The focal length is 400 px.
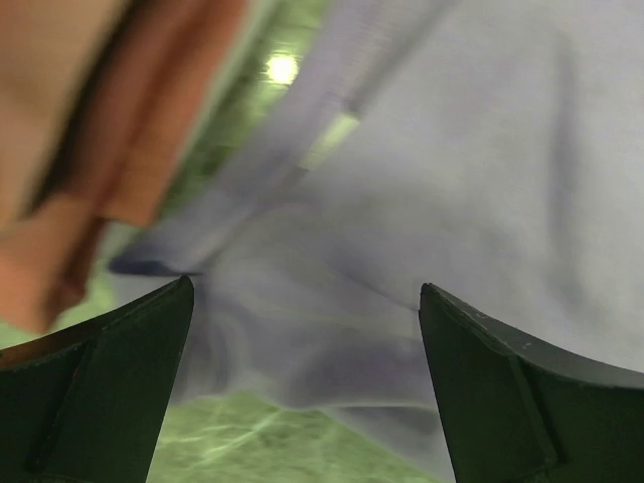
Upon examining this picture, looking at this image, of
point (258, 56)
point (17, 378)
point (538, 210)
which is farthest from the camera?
point (538, 210)

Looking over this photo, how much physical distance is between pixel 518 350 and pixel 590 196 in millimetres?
119

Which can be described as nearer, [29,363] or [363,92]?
[29,363]

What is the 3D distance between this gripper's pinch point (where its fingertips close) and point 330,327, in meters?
0.04

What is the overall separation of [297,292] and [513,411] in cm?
10.7

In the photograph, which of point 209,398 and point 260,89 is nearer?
point 260,89

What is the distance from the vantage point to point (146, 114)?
102 mm

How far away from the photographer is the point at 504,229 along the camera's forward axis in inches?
6.65

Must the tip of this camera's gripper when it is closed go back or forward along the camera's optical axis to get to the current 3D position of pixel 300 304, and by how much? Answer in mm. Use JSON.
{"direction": "forward", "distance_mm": 23}

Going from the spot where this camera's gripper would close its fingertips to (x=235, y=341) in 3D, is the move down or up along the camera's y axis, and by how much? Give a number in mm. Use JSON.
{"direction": "down", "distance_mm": 26}

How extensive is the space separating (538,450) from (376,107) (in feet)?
0.41

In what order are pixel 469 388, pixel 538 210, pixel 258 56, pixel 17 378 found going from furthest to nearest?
pixel 538 210 > pixel 258 56 > pixel 469 388 > pixel 17 378

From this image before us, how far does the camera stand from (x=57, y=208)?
97 mm

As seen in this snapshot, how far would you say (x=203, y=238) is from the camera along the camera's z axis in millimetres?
164

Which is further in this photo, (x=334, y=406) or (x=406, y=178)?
(x=334, y=406)

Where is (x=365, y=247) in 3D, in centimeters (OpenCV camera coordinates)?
(1.9, 0.1, 16.8)

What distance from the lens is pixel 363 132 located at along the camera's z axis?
0.16 metres

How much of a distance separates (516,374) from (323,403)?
0.13 meters

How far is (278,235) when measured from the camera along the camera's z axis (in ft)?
0.54

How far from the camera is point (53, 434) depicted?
0.240 ft

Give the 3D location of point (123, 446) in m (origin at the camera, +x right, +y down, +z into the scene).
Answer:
(-0.050, 0.051, 0.099)

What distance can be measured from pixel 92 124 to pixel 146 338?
0.06m

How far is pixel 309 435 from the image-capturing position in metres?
0.19

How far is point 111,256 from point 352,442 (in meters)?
0.14

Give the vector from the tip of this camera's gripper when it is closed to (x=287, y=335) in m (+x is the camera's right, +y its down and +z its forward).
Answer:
(-0.009, 0.023, 0.027)

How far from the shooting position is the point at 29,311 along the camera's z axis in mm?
102

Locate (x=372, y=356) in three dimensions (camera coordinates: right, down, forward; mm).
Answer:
(24, 52, 181)
